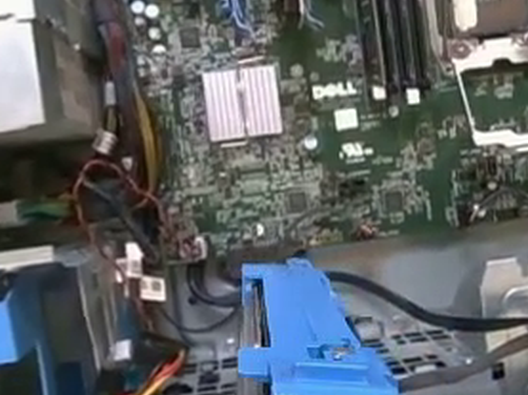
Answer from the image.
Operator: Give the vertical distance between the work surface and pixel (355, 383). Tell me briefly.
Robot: It's 0.359m up.
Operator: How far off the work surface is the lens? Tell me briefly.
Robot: The camera is at 0.473m.
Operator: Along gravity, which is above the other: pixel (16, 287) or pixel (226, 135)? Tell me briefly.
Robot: It's pixel (16, 287).
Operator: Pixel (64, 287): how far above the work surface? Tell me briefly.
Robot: It's 0.120m up.
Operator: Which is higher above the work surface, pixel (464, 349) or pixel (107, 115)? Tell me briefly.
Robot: Pixel (464, 349) is higher.
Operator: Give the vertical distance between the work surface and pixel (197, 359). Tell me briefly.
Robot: Its height is 0.000m.
